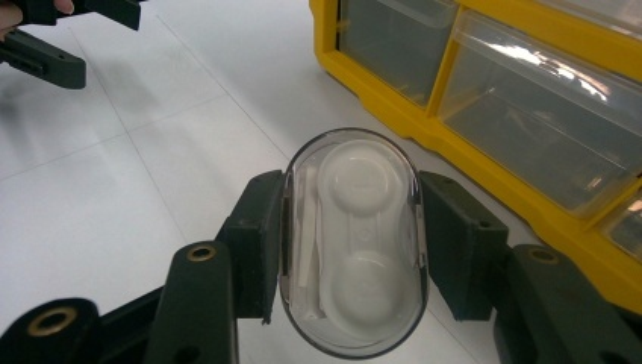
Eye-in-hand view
### Find the distance between the spot at pixel column 114, row 211 and the camera.
22.3 centimetres

### Find the distance between the spot at pixel column 588, row 229 and the camera.
18.7 centimetres

### Find the distance between the spot at pixel column 246, row 340 and the camera.
17.6 centimetres

### Find the distance between the spot at pixel column 324, row 76 and the camera.
32.8 centimetres

### Find the distance between the spot at pixel column 385, row 225 and the camera.
8.1 centimetres

